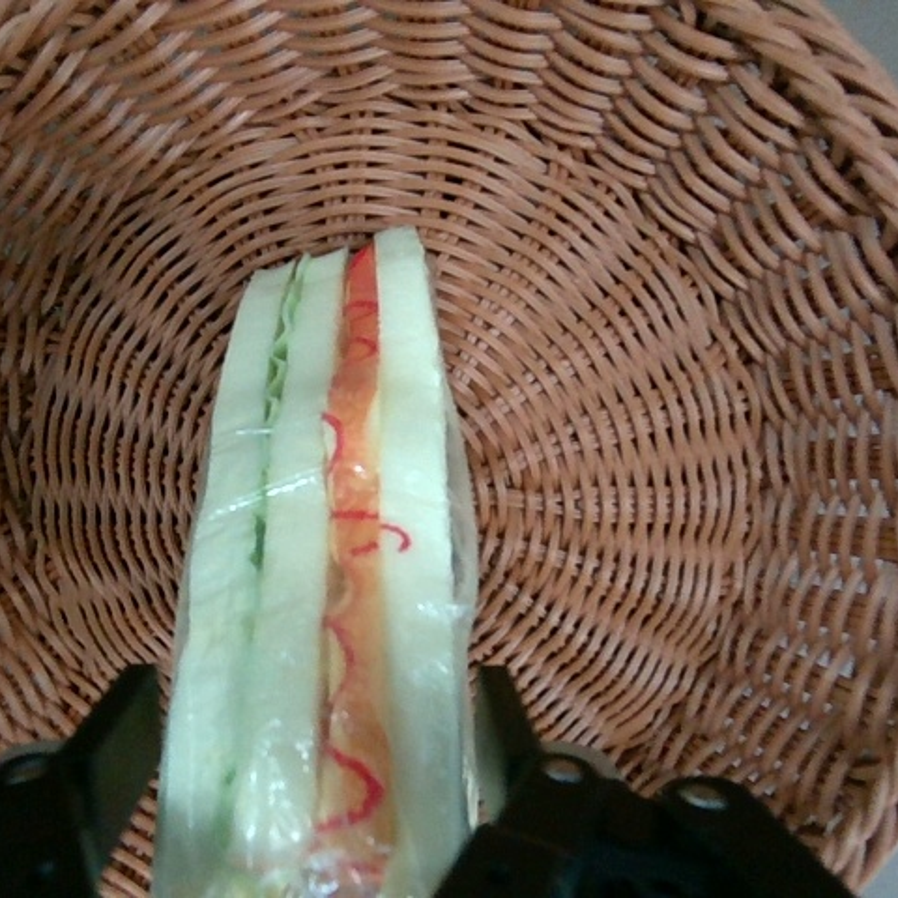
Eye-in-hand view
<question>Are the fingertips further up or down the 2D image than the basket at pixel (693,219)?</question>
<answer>down</answer>
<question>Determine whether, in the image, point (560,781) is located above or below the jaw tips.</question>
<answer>below</answer>
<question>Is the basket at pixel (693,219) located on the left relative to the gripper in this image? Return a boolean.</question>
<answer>false</answer>
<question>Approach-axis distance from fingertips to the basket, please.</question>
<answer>about 4.0 centimeters</answer>
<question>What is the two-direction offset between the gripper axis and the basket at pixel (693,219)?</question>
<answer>9.4 centimeters to the right / 10.9 centimeters up</answer>
